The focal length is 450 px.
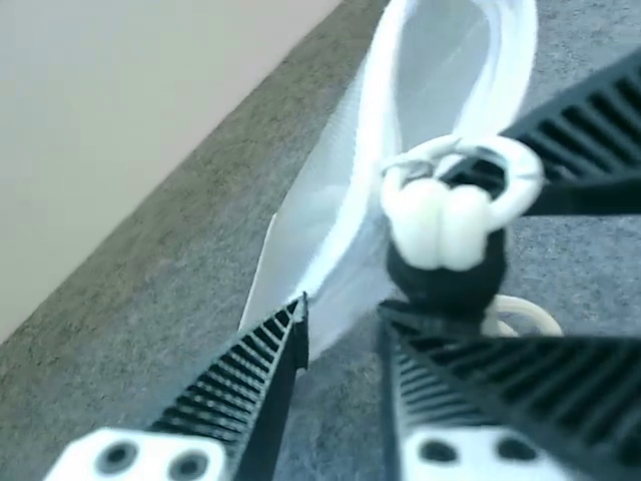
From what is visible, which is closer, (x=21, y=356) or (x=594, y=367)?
(x=594, y=367)

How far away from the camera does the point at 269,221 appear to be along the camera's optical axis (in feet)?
1.18

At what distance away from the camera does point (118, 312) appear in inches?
14.64

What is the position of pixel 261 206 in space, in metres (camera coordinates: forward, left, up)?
(0.375, 0.048, 0.029)

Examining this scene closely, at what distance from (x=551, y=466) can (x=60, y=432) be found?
35.3cm

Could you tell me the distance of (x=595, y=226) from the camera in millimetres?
246

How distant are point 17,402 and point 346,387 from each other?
11.09 inches

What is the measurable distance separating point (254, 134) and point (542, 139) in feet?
1.28

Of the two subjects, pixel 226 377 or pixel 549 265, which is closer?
pixel 226 377

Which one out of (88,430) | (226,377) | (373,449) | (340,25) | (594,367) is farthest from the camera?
(340,25)

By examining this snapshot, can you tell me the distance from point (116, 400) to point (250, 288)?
120 millimetres

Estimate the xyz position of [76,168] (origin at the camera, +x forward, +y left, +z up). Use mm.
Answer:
(401, 214, 64)

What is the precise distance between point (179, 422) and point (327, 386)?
0.598ft

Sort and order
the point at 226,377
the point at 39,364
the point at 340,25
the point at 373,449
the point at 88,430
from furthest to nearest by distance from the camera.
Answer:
1. the point at 340,25
2. the point at 39,364
3. the point at 88,430
4. the point at 373,449
5. the point at 226,377

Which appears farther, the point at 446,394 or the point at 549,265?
the point at 549,265

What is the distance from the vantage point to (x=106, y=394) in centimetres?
32.4

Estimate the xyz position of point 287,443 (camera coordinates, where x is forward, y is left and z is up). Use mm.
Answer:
(246, 17, -109)

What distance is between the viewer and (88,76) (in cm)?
38.1

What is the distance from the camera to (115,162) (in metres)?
0.42

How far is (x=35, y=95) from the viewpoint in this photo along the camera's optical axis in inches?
14.11

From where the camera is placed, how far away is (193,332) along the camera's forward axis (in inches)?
12.78

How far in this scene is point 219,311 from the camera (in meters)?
0.33

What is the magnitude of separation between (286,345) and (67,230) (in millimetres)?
377
